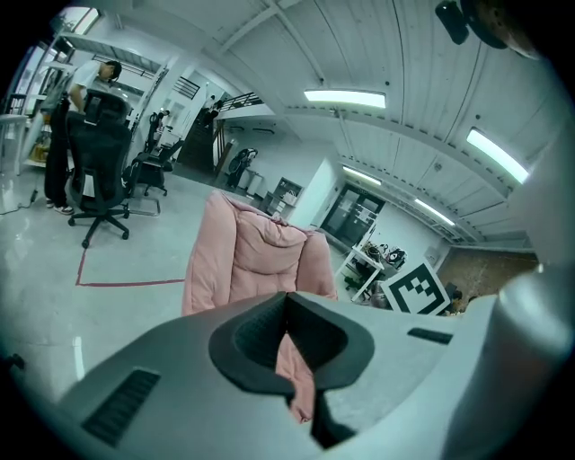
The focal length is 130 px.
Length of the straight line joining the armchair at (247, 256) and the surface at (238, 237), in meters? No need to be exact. 0.08
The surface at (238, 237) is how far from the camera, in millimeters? 467
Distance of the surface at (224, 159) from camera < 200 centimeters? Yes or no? No.
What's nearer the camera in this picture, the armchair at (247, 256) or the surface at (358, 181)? armchair at (247, 256)
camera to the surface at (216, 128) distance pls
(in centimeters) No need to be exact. 388
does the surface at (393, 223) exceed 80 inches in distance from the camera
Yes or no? Yes.
